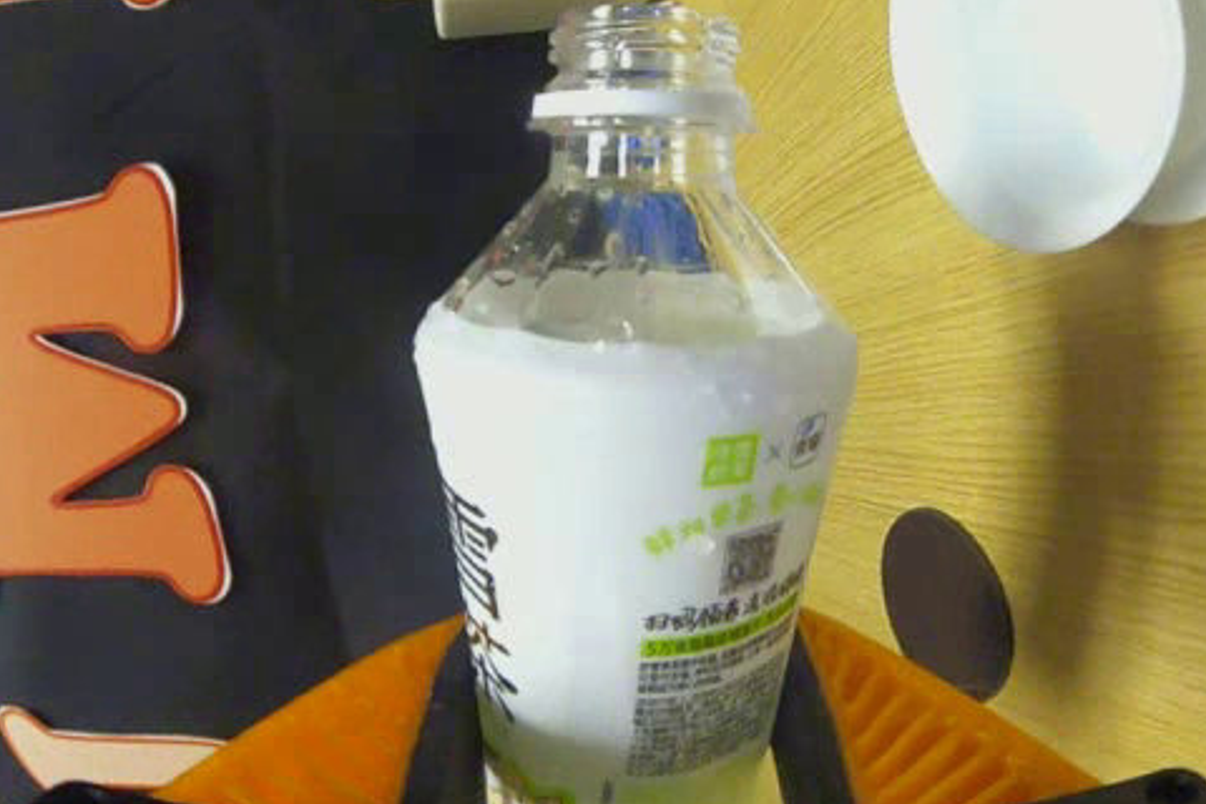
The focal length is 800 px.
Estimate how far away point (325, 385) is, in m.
0.620
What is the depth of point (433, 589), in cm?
62.2
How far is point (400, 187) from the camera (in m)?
0.660
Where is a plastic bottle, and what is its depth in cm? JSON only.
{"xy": [631, 353], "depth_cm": 9.3}
